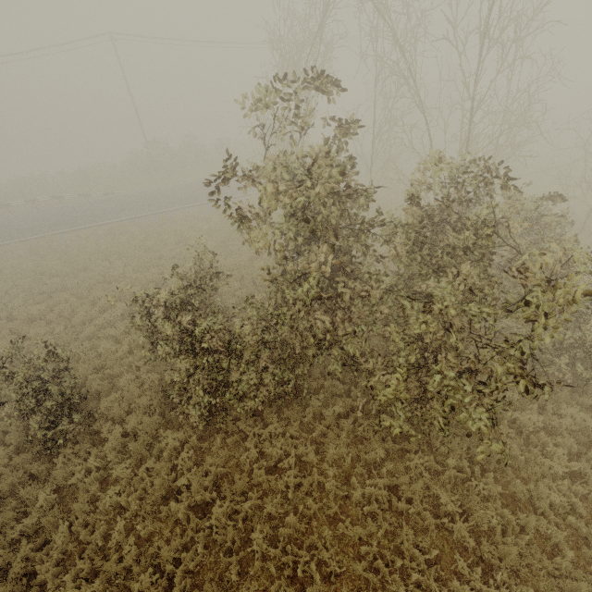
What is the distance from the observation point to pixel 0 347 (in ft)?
38.7

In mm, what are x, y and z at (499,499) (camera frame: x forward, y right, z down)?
(6738, 4643, 4622)

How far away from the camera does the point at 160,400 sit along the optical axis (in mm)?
9602

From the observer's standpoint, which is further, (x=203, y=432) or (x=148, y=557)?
(x=203, y=432)

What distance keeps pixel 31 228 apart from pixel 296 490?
26586 millimetres

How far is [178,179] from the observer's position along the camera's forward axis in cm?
3105

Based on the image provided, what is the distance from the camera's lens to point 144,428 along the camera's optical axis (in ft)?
27.6

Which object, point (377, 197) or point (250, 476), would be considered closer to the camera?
point (250, 476)

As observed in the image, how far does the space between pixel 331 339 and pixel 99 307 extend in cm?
1207

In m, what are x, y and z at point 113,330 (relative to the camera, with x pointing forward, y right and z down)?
(11.64, -7.18, 1.36)

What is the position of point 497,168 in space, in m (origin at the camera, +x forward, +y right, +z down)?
(6.41, 4.36, -2.76)

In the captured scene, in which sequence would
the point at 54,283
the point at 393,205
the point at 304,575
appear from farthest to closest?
the point at 393,205
the point at 54,283
the point at 304,575

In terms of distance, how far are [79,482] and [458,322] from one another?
30.9 feet

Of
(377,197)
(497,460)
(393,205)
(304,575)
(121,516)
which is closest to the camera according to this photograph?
(304,575)

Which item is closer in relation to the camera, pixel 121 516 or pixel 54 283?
pixel 121 516

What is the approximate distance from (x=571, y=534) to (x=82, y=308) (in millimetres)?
17655

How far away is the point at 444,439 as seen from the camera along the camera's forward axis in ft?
24.7

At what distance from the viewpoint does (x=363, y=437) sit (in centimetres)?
812

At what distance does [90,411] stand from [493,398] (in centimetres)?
1007

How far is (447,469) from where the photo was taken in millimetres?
7312

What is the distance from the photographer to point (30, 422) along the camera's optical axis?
7.48m

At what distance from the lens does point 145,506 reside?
6746 millimetres

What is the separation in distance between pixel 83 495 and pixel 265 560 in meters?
4.77
